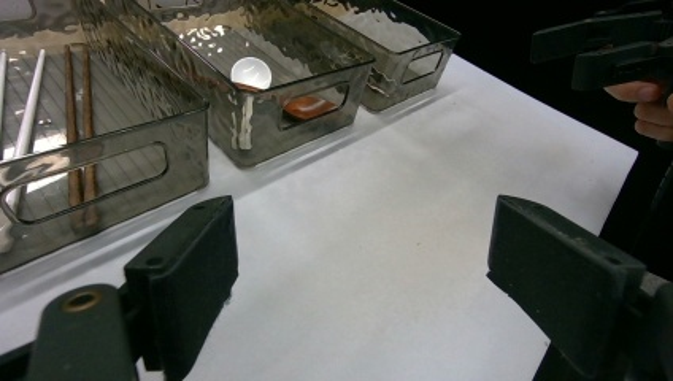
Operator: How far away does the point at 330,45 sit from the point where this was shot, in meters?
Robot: 0.367 m
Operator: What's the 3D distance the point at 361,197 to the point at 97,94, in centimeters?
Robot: 26.5 cm
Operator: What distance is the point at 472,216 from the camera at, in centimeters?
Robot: 32.3 cm
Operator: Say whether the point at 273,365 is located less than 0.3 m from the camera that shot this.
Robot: yes
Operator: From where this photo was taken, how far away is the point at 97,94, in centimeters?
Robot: 32.1 cm
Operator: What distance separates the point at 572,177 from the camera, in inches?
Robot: 16.2 in
